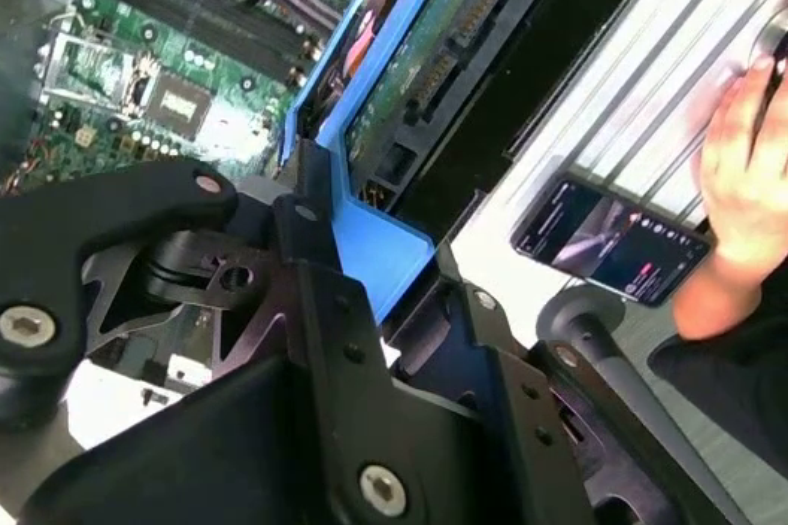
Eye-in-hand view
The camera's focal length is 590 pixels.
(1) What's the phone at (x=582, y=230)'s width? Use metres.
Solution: 0.077 metres.
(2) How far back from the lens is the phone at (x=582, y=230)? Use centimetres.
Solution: 49.0 centimetres.
